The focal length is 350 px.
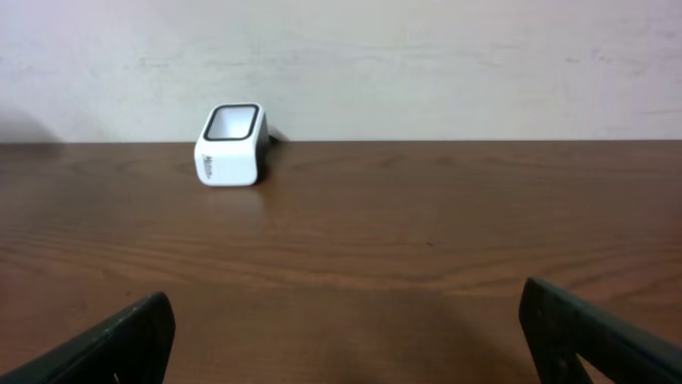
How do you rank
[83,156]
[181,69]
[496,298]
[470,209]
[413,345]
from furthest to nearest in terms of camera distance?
[83,156], [181,69], [470,209], [496,298], [413,345]

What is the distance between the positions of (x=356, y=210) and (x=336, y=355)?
0.191 meters

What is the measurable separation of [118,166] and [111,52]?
18.9 centimetres

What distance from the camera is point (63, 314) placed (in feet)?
1.020

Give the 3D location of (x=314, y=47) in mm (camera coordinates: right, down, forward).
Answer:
(-35, -219, 528)

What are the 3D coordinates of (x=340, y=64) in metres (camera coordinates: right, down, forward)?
(0.004, -0.196, 0.537)

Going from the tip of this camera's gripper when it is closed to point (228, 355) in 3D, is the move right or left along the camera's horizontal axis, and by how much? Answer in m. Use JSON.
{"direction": "left", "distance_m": 0.084}

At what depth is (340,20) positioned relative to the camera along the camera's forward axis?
19.87 inches

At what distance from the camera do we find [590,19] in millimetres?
470

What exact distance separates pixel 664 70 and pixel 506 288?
1.479 ft

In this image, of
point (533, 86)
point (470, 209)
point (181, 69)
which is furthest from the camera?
point (181, 69)

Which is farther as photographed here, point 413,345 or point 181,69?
point 181,69

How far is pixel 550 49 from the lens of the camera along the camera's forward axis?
19.42 inches

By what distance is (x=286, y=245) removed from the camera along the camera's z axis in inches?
14.74

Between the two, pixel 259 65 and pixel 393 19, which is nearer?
pixel 393 19

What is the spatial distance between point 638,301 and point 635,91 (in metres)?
0.381

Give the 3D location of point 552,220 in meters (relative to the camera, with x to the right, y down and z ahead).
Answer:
(0.239, 0.033, 0.382)

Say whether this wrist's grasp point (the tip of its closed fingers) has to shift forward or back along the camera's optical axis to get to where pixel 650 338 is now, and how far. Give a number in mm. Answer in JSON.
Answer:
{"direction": "back", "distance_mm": 32}

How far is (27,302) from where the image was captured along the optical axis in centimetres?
32.5

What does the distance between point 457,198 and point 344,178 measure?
15.4 cm

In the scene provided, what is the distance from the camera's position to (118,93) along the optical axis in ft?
1.977

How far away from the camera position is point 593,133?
1.794 ft

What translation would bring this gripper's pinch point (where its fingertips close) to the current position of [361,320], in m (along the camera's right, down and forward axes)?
(0.020, 0.073, 0.191)

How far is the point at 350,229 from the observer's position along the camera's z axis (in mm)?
391

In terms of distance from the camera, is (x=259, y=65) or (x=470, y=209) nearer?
(x=470, y=209)

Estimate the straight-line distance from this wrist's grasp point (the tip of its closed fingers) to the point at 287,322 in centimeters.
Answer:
21.3

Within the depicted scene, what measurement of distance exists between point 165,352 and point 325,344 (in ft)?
0.645
